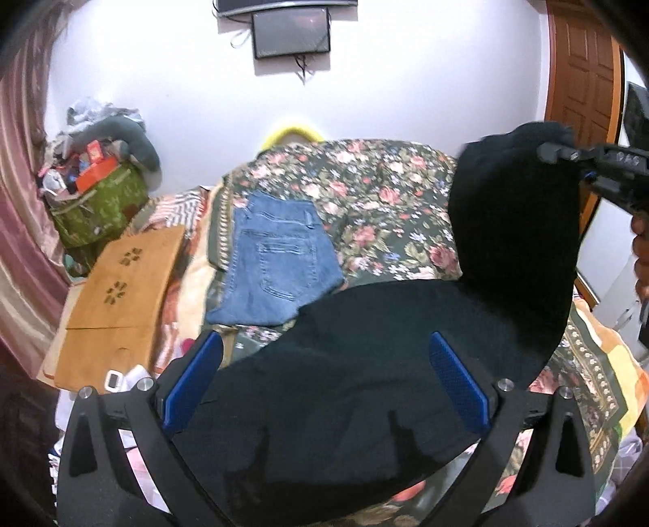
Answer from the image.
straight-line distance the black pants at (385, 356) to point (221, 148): 1.478 m
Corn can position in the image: not visible
